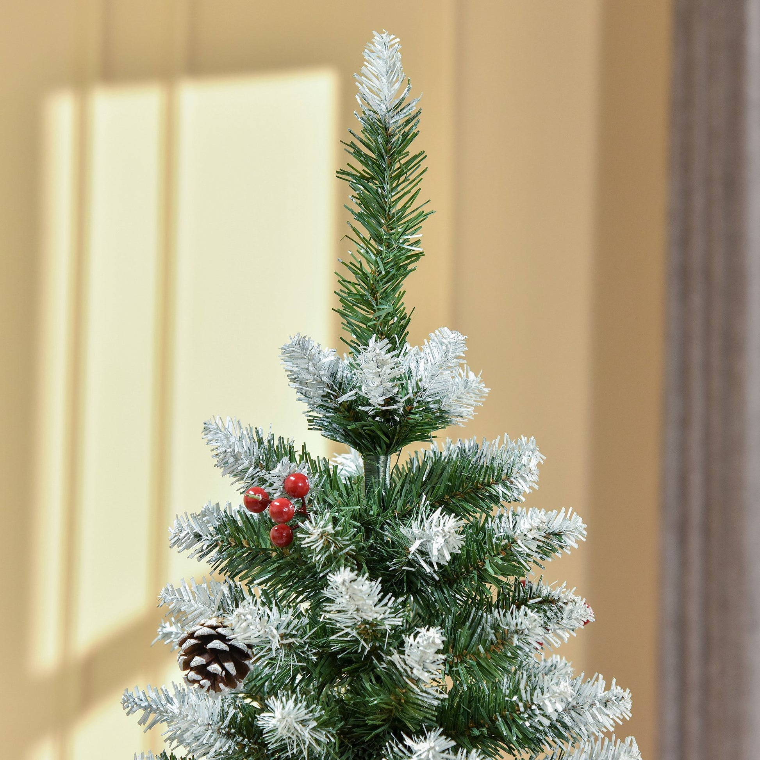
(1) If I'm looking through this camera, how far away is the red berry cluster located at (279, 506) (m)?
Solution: 0.676 meters
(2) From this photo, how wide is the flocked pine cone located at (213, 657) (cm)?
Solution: 4.5 centimeters
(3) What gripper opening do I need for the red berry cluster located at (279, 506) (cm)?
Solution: 4.0 centimeters
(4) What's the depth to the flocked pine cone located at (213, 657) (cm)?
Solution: 68.1 centimeters
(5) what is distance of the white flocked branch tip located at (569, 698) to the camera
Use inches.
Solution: 27.2 inches
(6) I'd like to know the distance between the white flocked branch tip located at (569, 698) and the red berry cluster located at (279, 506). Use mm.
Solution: 216 millimeters
